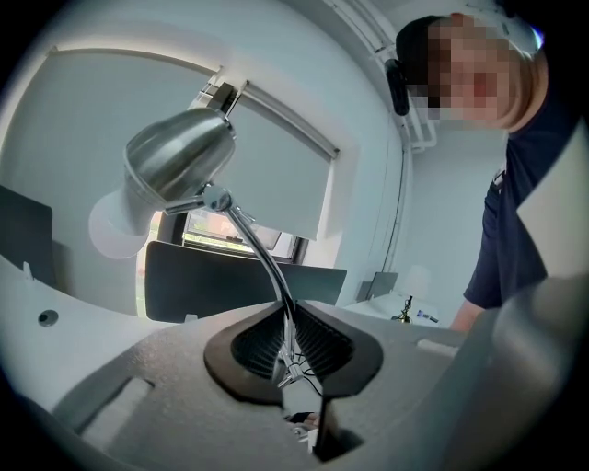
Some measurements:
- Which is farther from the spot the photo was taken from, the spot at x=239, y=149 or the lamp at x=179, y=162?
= spot at x=239, y=149
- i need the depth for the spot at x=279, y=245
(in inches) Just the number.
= 44.4
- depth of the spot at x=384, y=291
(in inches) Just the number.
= 48.0
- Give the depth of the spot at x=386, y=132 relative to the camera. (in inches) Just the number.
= 41.3
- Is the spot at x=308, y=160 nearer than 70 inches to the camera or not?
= Yes.
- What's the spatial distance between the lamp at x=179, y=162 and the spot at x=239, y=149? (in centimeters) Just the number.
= 63.6
